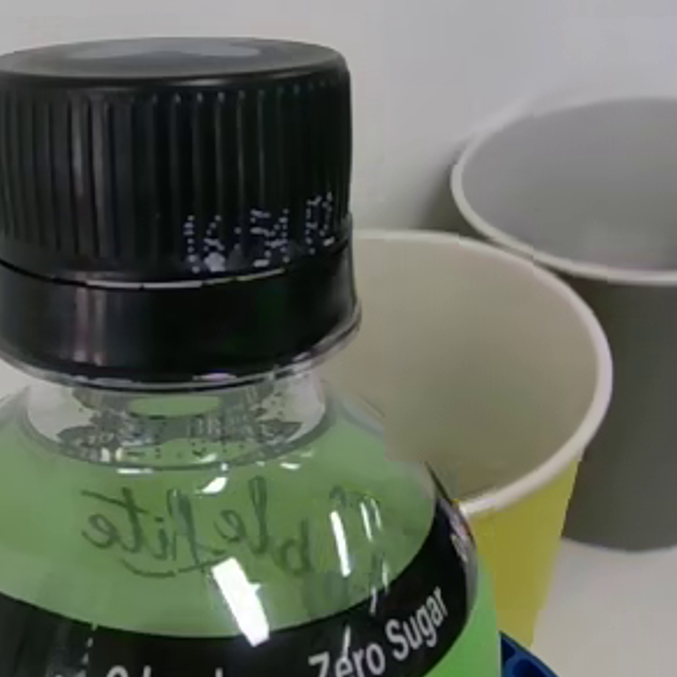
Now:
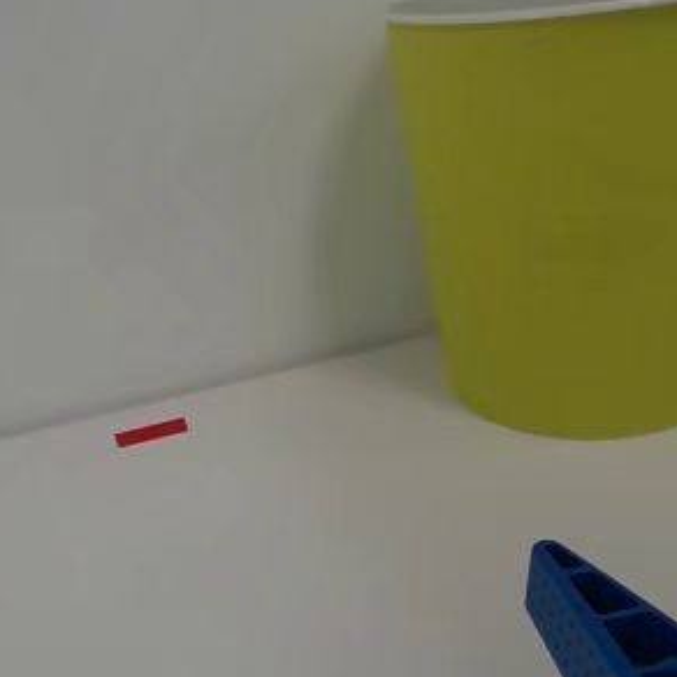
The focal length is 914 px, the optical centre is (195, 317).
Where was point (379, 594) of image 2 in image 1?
out of view
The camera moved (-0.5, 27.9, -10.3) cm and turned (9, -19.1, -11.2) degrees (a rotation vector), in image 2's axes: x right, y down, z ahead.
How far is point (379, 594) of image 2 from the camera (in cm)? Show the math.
In image 1: out of view, so can't triangulate
Estimated depth ≈ 41.0 cm
